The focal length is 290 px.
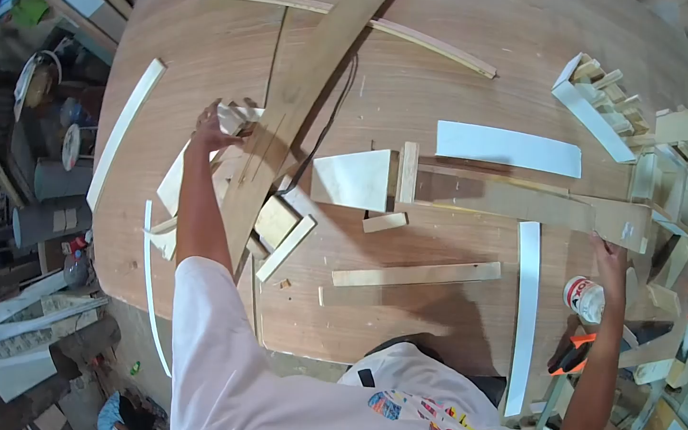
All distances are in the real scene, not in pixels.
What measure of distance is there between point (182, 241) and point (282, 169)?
12.97 inches

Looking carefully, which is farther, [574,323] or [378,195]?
[574,323]

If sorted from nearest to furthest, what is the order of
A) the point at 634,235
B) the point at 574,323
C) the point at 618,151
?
the point at 634,235 < the point at 618,151 < the point at 574,323

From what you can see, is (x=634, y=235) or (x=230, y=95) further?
(x=230, y=95)

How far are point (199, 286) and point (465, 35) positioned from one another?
686 mm

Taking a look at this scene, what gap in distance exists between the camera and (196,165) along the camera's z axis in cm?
43.3

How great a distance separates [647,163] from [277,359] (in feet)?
6.301

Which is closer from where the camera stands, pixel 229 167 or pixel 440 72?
pixel 440 72

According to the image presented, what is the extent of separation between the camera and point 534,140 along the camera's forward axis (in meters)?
0.518

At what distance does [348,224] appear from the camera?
2.017 feet

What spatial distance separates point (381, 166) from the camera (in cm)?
39.7

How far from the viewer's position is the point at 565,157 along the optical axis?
1.656 ft

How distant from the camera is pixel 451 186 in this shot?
46.5cm

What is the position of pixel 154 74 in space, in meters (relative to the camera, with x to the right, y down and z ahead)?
(-0.592, -0.441, 0.686)

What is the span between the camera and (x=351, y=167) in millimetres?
466

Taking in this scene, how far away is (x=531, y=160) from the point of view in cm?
52.6

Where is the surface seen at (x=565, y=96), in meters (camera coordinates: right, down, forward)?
(0.472, -0.281, 0.472)

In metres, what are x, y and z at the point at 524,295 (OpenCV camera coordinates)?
(0.387, 0.169, 0.527)

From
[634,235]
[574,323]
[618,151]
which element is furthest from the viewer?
[574,323]

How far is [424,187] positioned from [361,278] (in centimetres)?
24.6

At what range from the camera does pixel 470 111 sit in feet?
1.787

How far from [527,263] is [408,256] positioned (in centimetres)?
26.1

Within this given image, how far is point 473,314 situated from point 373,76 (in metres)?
0.564
